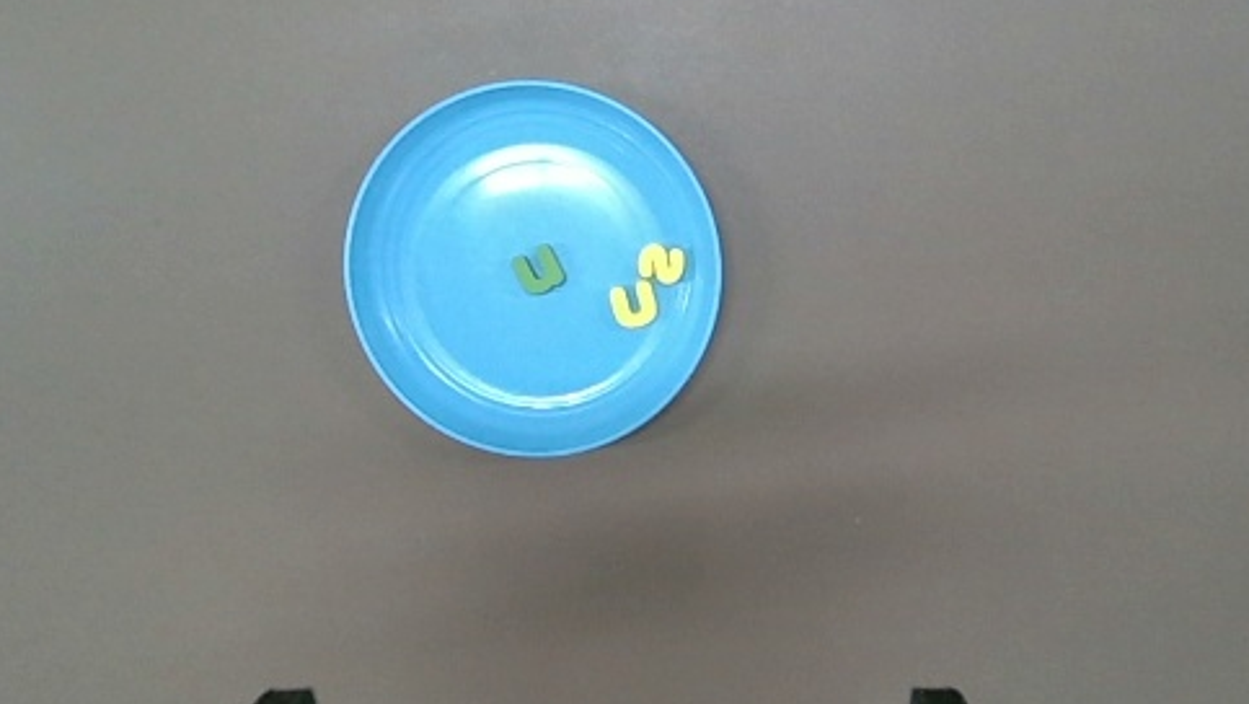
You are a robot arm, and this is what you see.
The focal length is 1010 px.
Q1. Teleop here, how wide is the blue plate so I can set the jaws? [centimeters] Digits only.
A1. 19.7

